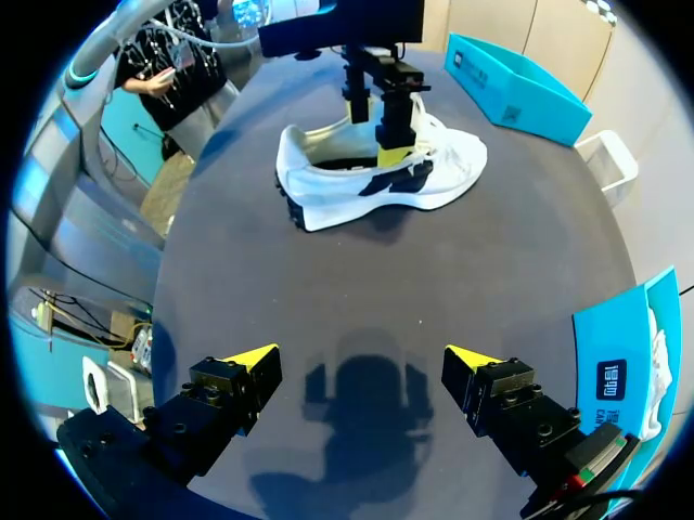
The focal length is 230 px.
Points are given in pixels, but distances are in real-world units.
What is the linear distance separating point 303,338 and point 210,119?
3.443 ft

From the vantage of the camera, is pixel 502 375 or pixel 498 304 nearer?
pixel 502 375

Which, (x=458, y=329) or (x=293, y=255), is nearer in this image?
(x=458, y=329)

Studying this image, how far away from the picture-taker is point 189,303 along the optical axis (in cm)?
25.2

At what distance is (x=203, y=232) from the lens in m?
0.292

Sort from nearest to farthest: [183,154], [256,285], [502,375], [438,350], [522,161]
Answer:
[502,375] < [438,350] < [256,285] < [522,161] < [183,154]

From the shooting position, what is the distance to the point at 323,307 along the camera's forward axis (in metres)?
0.248

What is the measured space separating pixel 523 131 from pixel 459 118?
0.176m

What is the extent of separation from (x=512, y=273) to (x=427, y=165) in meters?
0.175

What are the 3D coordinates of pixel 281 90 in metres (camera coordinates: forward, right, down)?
(0.445, -0.215, -0.468)

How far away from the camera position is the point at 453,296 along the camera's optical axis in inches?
9.69

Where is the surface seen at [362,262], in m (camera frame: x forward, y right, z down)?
(0.264, 0.000, -0.004)

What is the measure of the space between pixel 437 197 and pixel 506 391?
0.834ft

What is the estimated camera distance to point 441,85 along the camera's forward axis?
43.2 cm

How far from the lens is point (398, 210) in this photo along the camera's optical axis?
0.945 ft

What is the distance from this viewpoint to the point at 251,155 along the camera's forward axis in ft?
1.133

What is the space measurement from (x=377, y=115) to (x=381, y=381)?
294 mm

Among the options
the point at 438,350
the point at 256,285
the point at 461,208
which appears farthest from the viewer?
the point at 461,208

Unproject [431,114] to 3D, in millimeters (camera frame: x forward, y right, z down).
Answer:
(372, 138, -308)

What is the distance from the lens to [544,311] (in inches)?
9.10

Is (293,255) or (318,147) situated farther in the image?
(293,255)

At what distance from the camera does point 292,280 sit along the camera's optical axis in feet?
0.853

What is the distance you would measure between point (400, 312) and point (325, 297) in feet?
0.276
